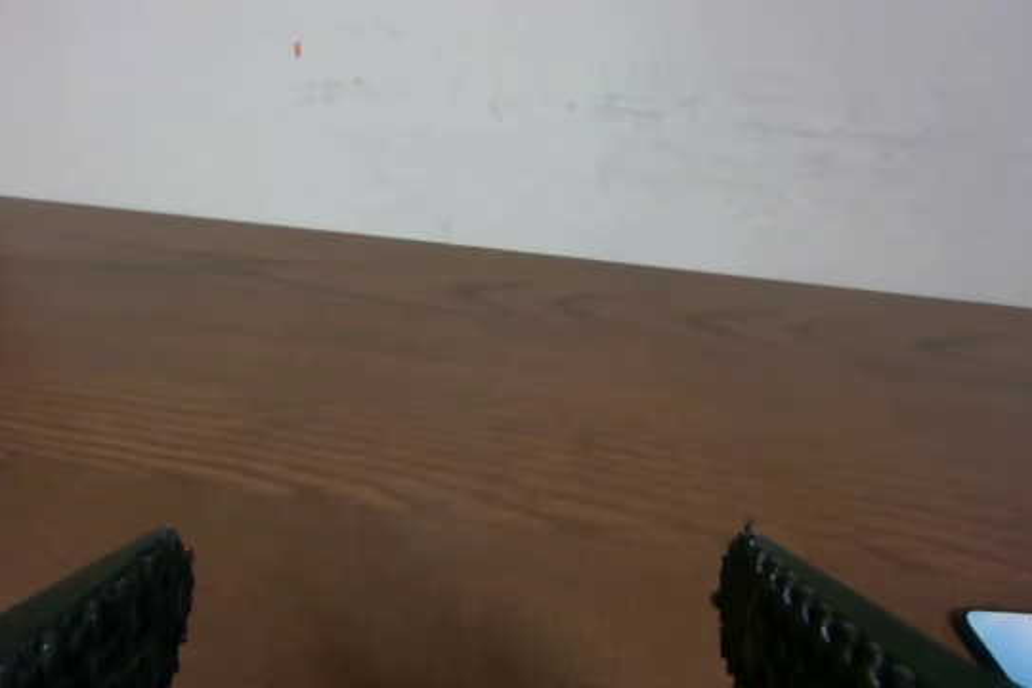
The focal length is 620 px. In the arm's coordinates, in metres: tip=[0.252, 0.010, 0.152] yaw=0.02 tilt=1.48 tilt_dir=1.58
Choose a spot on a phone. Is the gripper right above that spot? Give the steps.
Phone: at (1015, 641)
Going straight down, the gripper lands: below the picture
Gap right in the picture ~ 0.258 m
Gap up in the picture ~ 0.100 m
Picture right, in the arm's axes = (cos(yaw), sin(yaw)) = (cos(0.02), sin(0.02)) = (1.000, 0.020)
Picture up, in the arm's axes = (-sin(yaw), cos(yaw)) = (-0.020, 1.000)
Move = gap right * picture right + gap up * picture up = 0.258 * (1.000, 0.020) + 0.100 * (-0.020, 1.000) = (0.256, 0.105) m
Goal = tip + move = (0.252, 0.010) + (0.256, 0.105) = (0.508, 0.115) m
Length of the move = sqrt(0.256**2 + 0.105**2) = 0.277 m
Lined up (within 0.02 m)? 0.277 >= 0.02, so no
